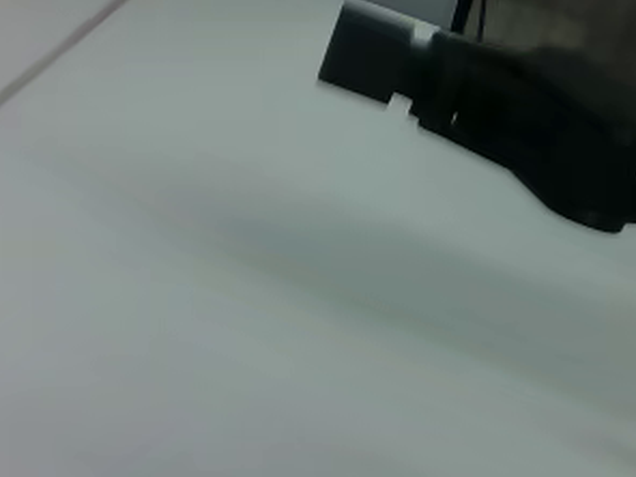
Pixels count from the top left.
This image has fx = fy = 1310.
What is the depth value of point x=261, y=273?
Maybe 20.3 in.
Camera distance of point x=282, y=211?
Point x=282, y=211 sits about 21.5 in away.
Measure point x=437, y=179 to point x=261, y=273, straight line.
Approximately 4.3 in.
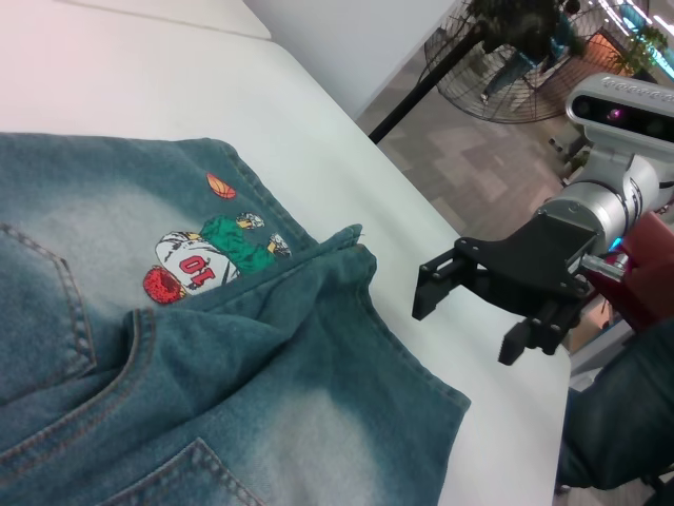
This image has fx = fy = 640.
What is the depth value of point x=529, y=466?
Maybe 21.4 in.
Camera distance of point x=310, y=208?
Point x=310, y=208 sits about 23.4 in away.
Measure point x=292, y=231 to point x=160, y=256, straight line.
Approximately 5.9 in.
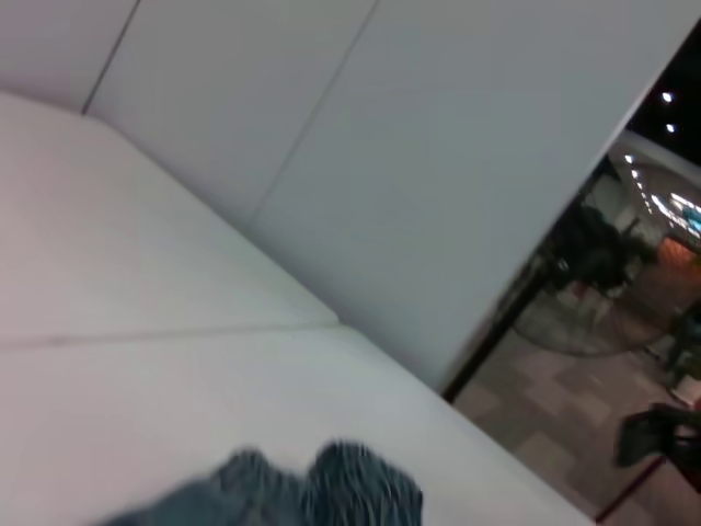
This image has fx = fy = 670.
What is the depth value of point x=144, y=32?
Maybe 44.0 in.
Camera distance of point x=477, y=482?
Point x=477, y=482 sits about 26.5 in away.
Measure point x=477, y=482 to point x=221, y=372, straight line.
Approximately 11.2 in.
